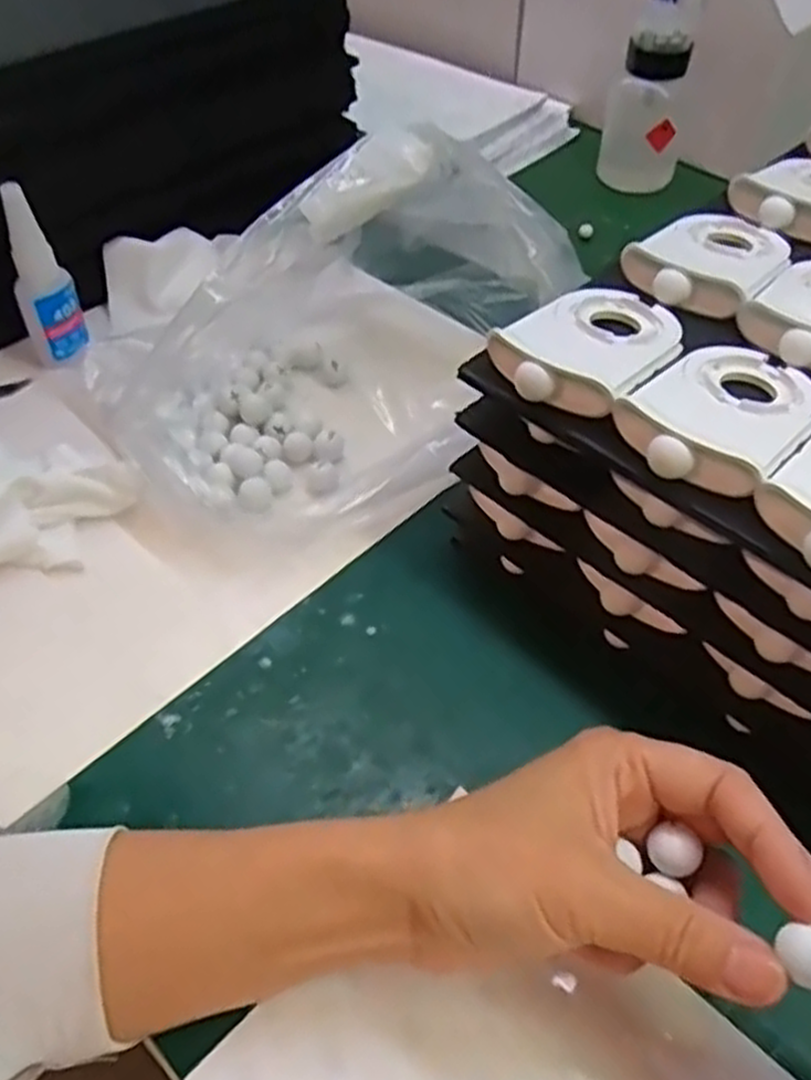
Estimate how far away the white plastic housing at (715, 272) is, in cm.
38.1
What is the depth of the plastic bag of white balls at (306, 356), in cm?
44.7
